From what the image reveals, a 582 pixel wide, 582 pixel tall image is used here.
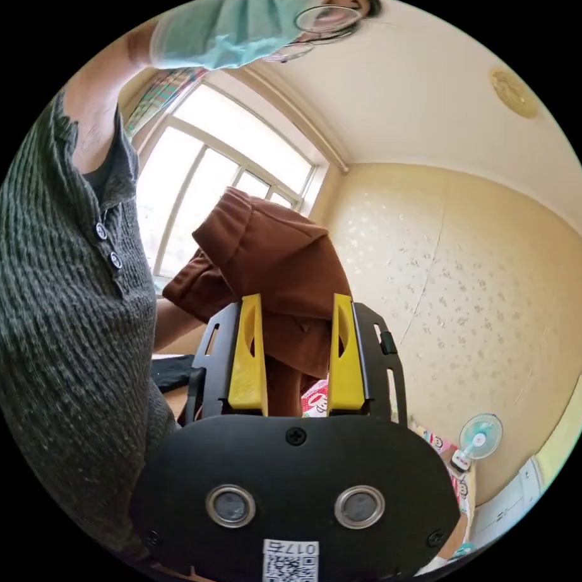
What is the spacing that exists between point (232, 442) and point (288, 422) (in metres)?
0.019

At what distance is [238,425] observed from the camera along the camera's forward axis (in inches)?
1.74

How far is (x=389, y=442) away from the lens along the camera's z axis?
37 millimetres

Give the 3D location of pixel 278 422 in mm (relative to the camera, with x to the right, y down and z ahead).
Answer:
(-4, 41, 46)

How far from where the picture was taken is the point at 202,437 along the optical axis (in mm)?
40

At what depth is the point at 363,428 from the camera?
42 mm

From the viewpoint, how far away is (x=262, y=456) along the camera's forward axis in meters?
0.037

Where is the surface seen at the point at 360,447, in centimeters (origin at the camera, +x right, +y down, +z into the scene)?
(2.1, 4.6, 3.7)

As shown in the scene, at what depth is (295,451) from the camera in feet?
0.124

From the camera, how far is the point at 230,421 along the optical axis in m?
0.045

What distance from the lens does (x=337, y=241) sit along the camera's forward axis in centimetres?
196.6

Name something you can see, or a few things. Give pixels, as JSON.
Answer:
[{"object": "standing fan", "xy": [479, 436]}]
